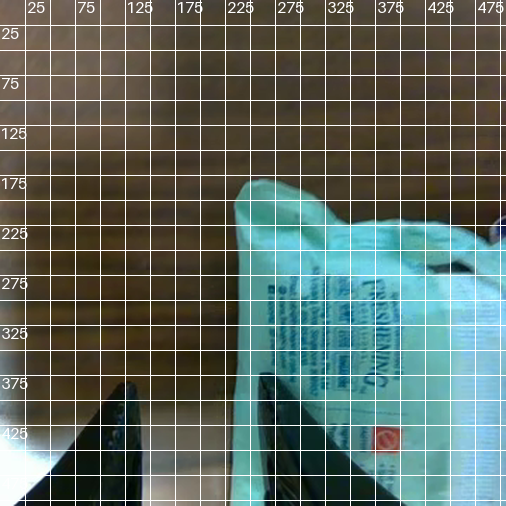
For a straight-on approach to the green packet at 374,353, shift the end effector 0.04 meters right and 0.02 meters up.
